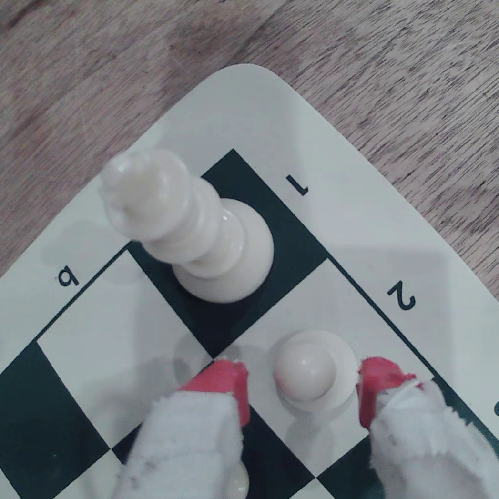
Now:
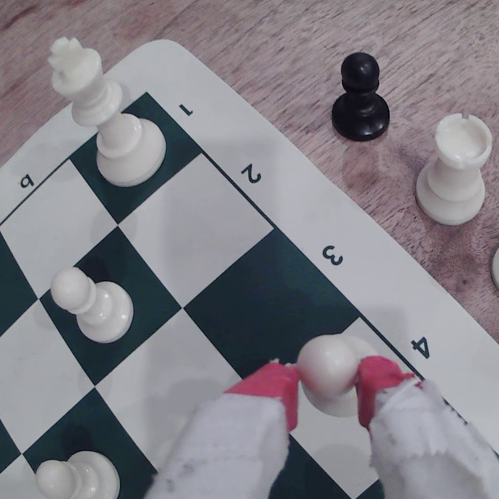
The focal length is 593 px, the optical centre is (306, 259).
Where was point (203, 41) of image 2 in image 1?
[310, 70]
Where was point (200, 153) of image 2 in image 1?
[327, 259]
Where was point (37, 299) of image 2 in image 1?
[109, 450]
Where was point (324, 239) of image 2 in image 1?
[497, 391]
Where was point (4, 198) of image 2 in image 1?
[38, 297]
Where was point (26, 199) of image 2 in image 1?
[70, 304]
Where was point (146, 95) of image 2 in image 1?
[233, 154]
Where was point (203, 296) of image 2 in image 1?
[343, 464]
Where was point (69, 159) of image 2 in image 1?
[126, 251]
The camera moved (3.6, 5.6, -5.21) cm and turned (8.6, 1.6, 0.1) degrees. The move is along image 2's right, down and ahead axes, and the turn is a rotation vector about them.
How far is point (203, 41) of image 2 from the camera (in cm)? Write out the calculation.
Same point in image 1: (310, 70)
Lens distortion: too large to triangulate
Depth by eye: about 20.9 cm
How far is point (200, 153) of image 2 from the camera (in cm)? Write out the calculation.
Same point in image 1: (327, 259)
Lens distortion: small
With the camera's turn undone = (327, 259) rotated by (-8.6, -1.6, -0.1) degrees = (311, 349)
Parallax in y = 349 - 153 = 196 px
Pixels from centre = 349 - 259 = 90 px
Depth = (focal length * move down - pixels from centre * move ahead) / parallax = (593 * 5.6 - 90 * (-5.21)) / 196 = (3320.8 - (-468.9)) / 196 = 3789.7 / 196 = 19.3 cm
